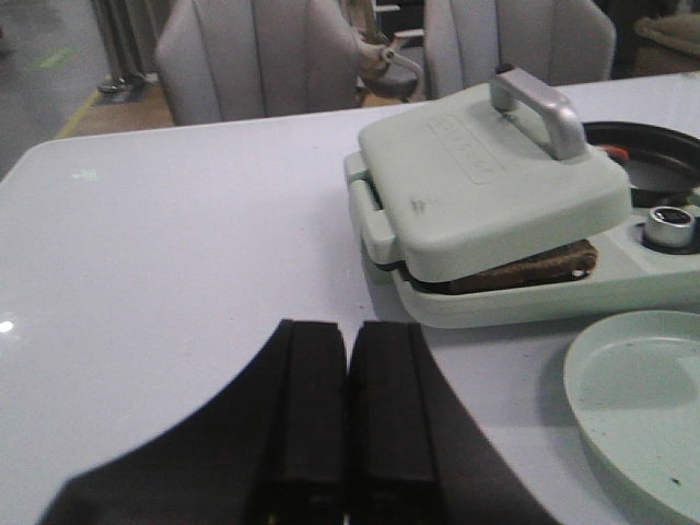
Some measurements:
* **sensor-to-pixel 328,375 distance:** 95 mm
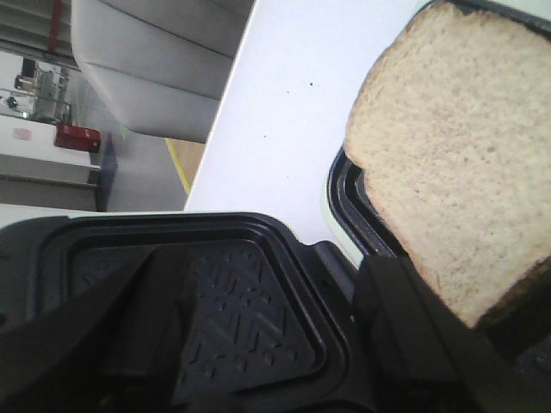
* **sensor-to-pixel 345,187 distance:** 263 mm
